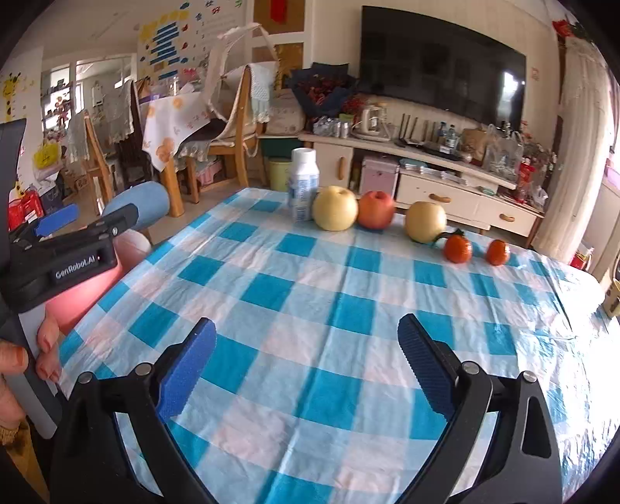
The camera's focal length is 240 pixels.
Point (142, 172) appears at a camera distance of 55in.
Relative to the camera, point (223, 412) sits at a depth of 7in.
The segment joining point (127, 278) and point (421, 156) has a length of 57in.
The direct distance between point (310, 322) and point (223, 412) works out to 5in.
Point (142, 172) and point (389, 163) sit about 67in from each other.
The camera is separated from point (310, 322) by 10in.
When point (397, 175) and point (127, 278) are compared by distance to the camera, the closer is point (127, 278).
